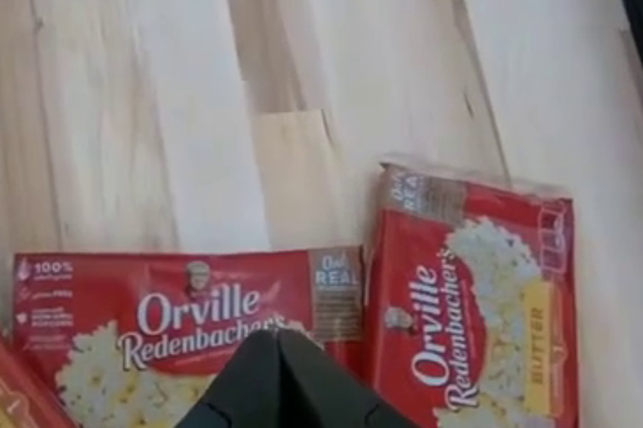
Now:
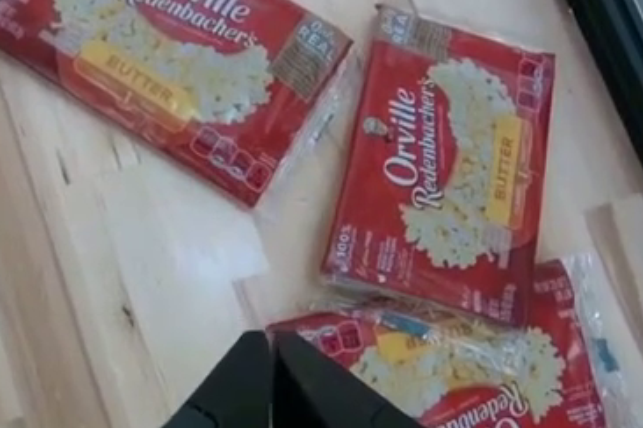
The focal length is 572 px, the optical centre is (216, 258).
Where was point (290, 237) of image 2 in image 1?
hidden
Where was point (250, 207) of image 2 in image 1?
hidden
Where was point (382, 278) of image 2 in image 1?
out of view
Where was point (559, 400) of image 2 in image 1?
out of view
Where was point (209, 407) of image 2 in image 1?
on the gripper
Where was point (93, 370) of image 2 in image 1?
out of view
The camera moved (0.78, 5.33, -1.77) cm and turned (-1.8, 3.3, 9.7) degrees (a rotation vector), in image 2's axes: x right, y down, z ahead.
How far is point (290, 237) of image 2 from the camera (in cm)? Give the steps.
Match in image 1: hidden, so can't triangulate
Estimated depth ≈ 28.7 cm
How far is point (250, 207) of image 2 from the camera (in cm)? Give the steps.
Match in image 1: hidden, so can't triangulate
Estimated depth ≈ 28.2 cm
